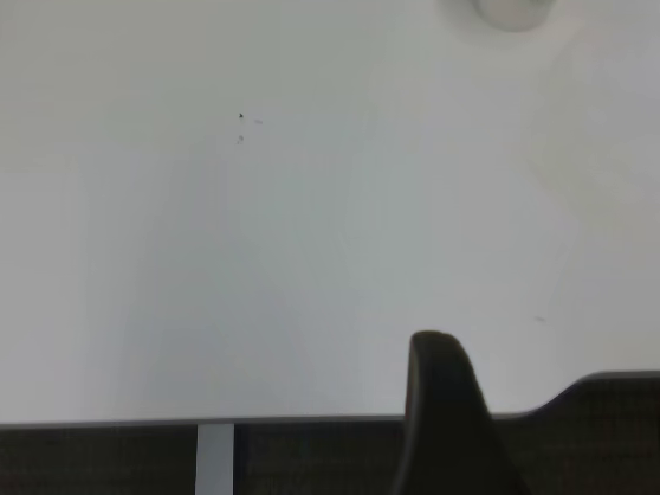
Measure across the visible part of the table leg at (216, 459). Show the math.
Actual span ≈ 5.8 cm
Endpoints: (196, 459), (232, 459)
Apparent span = 232 − 196 = 36 px
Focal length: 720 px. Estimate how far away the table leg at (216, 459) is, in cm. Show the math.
Distance from the camera = focal length × actual span ÷ apparent span = 720 × 5.8 ÷ 36 = 116.0 cm
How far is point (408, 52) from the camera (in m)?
0.59
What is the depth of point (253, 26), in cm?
60.5
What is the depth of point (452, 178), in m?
0.54
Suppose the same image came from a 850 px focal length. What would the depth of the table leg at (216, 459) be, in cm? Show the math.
Distance from the camera = focal length × actual span ÷ apparent span = 850 × 5.8 ÷ 36 = 136.9 cm
